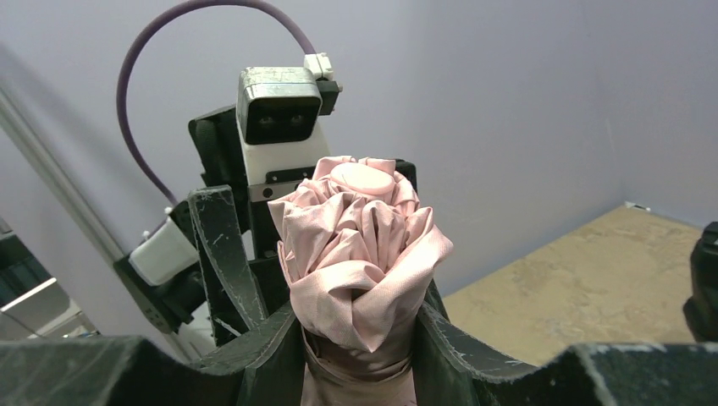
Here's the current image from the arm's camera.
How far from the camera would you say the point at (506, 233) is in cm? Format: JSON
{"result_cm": 83.9}
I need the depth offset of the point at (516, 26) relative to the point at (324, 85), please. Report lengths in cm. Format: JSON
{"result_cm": 50.7}
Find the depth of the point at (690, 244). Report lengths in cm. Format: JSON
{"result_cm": 65.4}
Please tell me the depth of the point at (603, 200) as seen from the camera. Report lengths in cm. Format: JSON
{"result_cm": 85.3}
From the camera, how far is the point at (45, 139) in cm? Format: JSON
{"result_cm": 64.7}
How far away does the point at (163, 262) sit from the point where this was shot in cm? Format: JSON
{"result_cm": 44.8}
